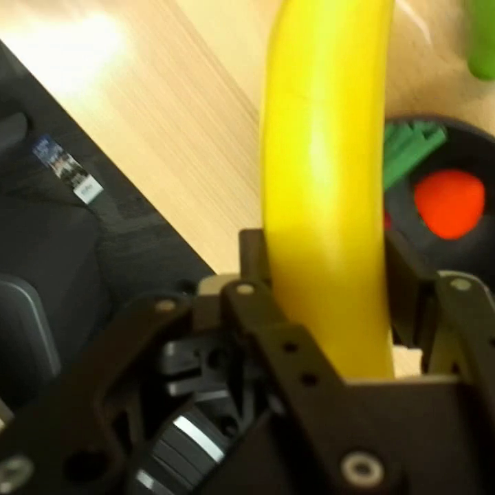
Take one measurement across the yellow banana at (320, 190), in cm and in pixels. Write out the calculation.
Physical size ≈ 3.5 cm
Opposite edges: (261, 190), (382, 190)
Apparent size = 382 − 261 = 121 px
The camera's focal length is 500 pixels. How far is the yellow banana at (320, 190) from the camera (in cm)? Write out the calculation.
Distance = focal length × physical size ÷ apparent size = 500 × 3.5 ÷ 121 = 14.5 cm
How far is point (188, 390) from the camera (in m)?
0.119
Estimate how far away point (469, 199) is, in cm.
32.6
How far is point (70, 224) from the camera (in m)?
1.435
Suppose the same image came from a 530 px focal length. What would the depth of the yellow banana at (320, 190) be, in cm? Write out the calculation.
Distance = focal length × physical size ÷ apparent size = 530 × 3.5 ÷ 121 = 15.3 cm
